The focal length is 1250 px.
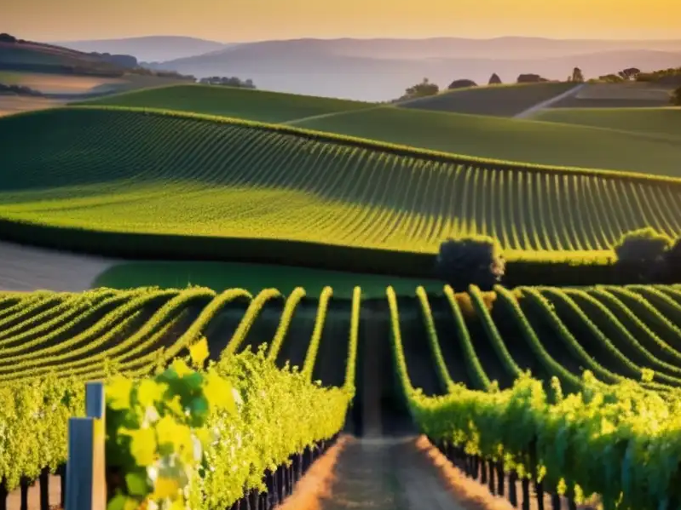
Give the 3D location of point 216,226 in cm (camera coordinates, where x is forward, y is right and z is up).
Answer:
(7614, -756, 176)

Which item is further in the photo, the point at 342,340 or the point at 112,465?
the point at 342,340

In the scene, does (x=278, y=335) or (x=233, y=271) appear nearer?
(x=278, y=335)

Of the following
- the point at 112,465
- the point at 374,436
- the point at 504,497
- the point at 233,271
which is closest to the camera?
the point at 112,465

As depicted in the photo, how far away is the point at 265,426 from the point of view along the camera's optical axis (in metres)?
18.7

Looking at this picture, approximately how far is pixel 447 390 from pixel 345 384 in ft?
13.5

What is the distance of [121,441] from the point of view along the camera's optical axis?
9365 millimetres

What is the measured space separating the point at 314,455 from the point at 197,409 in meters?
24.5

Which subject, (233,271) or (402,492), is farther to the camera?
(233,271)

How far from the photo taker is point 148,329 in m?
51.9

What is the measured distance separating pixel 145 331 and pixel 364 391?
948 centimetres

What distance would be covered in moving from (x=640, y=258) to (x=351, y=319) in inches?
704

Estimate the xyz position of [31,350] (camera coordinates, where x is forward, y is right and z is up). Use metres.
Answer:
(48.89, -12.04, -3.72)

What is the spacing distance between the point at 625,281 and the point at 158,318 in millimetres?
25950

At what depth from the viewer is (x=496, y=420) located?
23.0 metres

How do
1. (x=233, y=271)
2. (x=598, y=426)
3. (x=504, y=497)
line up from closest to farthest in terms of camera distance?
(x=598, y=426) → (x=504, y=497) → (x=233, y=271)

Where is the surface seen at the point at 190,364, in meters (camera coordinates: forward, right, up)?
(43.99, -5.27, -3.86)

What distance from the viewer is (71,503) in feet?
28.0

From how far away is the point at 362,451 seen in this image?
40.1 metres

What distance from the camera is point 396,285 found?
64.6 metres

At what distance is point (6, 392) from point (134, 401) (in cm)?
1185

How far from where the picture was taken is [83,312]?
179 feet

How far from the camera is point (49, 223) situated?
2833 inches
